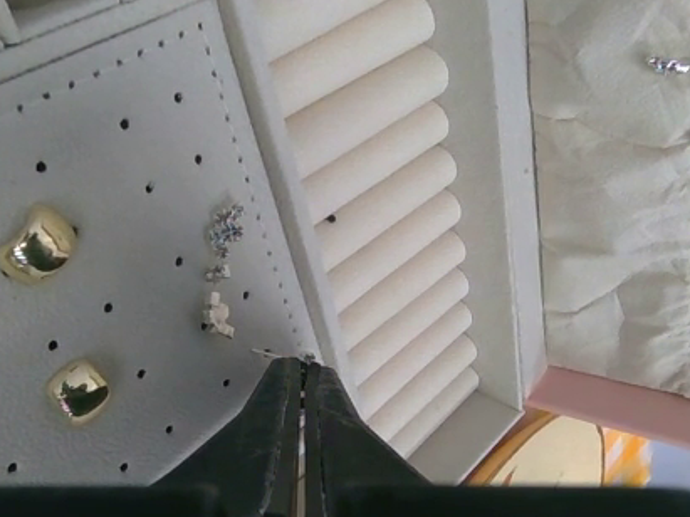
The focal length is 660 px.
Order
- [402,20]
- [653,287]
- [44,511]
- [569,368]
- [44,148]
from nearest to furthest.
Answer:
[44,511], [44,148], [402,20], [653,287], [569,368]

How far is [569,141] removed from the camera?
0.614 feet

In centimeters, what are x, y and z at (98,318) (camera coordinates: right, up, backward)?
(-4.4, -1.1, -11.6)

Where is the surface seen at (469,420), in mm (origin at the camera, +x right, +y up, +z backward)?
(42, -55, -223)

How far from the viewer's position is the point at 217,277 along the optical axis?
0.13m

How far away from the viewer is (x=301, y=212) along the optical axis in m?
0.14

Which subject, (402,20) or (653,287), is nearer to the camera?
(402,20)

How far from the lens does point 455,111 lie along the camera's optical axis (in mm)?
180

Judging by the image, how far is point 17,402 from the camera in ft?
0.35

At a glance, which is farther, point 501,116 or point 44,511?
point 501,116

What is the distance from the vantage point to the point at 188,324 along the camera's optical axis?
0.431 ft

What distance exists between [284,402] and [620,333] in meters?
0.14

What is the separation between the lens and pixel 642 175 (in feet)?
0.58

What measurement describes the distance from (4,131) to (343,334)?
4.02 inches

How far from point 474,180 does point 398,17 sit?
1.99 inches

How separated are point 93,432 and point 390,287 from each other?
9.2 cm

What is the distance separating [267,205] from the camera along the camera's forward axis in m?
0.14

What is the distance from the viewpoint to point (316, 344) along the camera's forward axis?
0.16 metres

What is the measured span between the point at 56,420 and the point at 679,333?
176mm

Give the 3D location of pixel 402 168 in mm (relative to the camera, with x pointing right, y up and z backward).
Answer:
(15, 24, -178)

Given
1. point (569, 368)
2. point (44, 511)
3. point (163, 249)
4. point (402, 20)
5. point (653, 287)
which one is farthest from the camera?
point (569, 368)

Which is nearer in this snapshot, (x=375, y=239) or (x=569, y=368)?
(x=375, y=239)

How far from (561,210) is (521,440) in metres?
0.20
